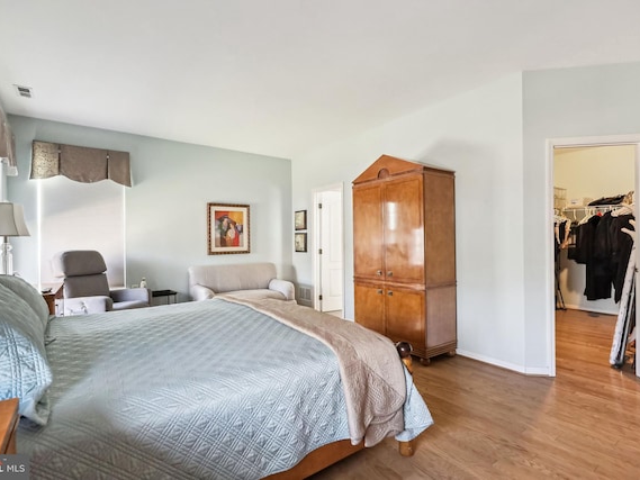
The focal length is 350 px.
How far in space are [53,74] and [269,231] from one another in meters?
3.58

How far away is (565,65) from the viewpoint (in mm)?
3082

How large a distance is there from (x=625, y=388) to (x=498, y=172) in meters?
2.03

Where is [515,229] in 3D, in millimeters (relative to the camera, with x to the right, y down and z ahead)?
(1786, -93, 3280)

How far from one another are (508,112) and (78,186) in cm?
494

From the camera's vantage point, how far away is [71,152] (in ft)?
13.9

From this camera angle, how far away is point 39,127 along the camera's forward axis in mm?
4129

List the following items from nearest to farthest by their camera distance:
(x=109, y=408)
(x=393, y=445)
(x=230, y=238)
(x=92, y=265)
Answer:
(x=109, y=408), (x=393, y=445), (x=92, y=265), (x=230, y=238)

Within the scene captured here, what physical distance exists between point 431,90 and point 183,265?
13.0 ft

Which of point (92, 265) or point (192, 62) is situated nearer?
point (192, 62)

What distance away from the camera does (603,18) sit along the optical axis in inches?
95.0

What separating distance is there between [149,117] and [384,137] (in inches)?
112

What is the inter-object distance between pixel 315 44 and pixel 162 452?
267cm

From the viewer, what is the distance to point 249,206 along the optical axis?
578cm

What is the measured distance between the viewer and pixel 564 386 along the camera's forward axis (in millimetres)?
2927

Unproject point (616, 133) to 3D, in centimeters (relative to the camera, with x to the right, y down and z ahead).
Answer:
(249, -90, 303)

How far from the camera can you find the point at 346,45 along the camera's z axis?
2.67 metres

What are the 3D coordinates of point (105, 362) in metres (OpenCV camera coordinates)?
(-0.96, 0.55, 1.55)

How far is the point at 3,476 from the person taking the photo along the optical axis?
2.31 feet

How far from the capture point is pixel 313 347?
1827mm

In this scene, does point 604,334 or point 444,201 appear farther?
point 604,334

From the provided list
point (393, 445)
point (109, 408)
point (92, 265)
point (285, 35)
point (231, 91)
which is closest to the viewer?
point (109, 408)

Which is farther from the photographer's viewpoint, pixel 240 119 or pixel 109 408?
pixel 240 119
